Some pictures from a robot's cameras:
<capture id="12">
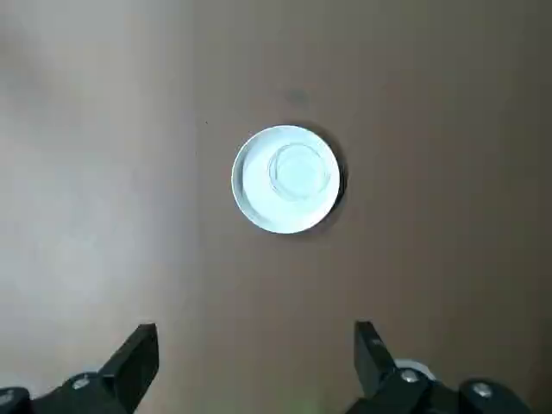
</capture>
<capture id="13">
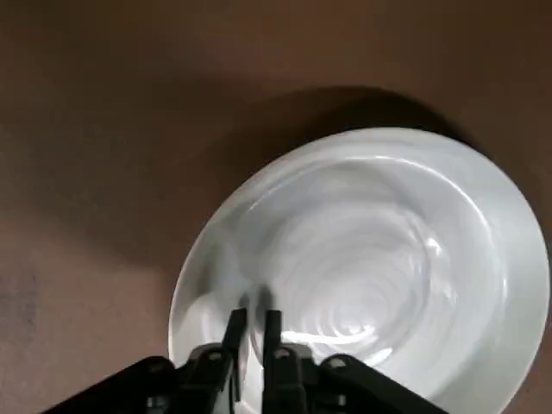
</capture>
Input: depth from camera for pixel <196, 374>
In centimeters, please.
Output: 9.8 cm.
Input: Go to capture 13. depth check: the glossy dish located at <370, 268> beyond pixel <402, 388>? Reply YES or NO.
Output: YES.
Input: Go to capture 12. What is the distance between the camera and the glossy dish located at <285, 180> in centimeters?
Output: 58.3 cm.
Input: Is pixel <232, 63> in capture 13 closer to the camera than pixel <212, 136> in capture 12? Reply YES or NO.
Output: YES.
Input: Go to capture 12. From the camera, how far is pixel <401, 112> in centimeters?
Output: 56.3 cm.
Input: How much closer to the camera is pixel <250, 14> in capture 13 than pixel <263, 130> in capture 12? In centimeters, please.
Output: 43.3 cm.
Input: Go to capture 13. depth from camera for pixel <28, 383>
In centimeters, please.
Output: 15.1 cm.
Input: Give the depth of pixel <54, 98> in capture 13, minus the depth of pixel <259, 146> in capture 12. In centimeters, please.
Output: -44.3 cm.
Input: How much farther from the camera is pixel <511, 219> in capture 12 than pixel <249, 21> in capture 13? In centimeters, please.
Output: 45.0 cm.
